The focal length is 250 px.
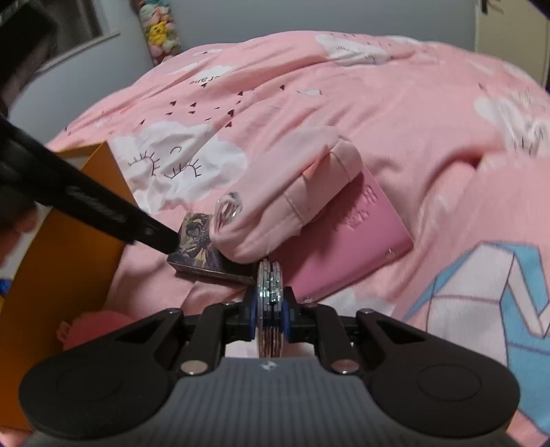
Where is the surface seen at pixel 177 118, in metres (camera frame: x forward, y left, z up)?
(0.376, 0.151, 0.185)

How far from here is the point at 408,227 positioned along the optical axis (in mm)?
151

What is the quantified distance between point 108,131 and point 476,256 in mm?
585

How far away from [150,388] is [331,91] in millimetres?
487

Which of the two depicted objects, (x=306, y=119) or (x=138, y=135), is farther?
(x=138, y=135)

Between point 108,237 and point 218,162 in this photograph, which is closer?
point 108,237

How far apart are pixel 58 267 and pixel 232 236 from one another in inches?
6.68

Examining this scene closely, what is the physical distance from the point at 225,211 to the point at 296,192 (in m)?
0.047

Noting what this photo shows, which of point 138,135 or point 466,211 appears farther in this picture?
point 138,135

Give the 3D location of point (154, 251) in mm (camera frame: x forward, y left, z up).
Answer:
(253, 122, -21)

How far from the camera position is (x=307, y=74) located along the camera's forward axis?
47.7 cm

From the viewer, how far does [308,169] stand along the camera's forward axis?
14.6 cm

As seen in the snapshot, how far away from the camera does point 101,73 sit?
1300 mm

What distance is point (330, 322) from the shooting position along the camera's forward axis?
81 mm

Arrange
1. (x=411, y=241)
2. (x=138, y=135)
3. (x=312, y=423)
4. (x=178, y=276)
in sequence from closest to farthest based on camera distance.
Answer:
(x=312, y=423), (x=411, y=241), (x=178, y=276), (x=138, y=135)

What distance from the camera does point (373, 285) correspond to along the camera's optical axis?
155 mm

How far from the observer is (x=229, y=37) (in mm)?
1609

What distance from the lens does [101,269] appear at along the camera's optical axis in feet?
0.761

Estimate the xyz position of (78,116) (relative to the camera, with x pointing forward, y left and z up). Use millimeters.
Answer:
(1238, 1285, 775)

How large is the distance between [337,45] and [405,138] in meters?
0.552

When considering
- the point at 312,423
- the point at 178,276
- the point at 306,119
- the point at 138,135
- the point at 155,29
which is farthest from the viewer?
the point at 155,29

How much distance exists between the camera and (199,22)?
1.516 metres

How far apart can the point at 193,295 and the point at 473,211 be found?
21.6 centimetres
